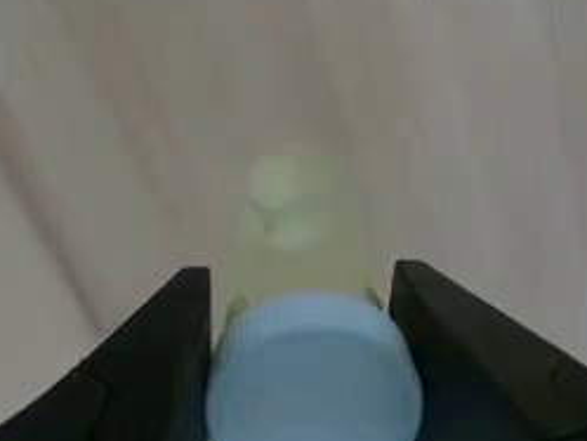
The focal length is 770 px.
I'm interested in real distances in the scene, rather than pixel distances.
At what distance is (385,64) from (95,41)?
5.8cm

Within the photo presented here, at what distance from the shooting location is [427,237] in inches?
6.92

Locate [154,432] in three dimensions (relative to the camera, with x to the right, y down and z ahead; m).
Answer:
(-0.013, 0.020, 0.072)

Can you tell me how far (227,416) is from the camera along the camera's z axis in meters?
0.09

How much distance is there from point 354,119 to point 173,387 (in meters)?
0.09

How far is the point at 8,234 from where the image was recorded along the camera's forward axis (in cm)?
20.9

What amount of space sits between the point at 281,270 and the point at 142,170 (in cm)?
3.9

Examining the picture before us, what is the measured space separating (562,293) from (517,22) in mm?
69

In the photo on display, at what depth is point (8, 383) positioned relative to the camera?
0.23 metres

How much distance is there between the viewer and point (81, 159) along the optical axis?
20.2 centimetres

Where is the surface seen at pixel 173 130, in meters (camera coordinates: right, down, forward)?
(-0.025, -0.018, 0.153)

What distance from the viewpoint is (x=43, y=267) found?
0.22m

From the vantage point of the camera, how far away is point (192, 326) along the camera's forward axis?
90mm

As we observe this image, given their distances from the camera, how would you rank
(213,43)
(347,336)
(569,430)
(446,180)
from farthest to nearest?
1. (446,180)
2. (213,43)
3. (347,336)
4. (569,430)

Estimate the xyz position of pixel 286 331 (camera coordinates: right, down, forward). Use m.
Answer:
(-0.001, 0.013, 0.092)

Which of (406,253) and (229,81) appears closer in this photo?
(229,81)

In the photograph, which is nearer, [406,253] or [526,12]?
[526,12]

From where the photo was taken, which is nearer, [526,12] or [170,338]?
[170,338]

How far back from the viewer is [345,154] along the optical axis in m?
0.16

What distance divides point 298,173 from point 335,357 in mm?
75

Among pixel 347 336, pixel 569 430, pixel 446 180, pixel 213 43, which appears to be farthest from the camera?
pixel 446 180

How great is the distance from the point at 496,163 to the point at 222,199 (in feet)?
0.20

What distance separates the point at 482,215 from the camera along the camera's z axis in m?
0.17
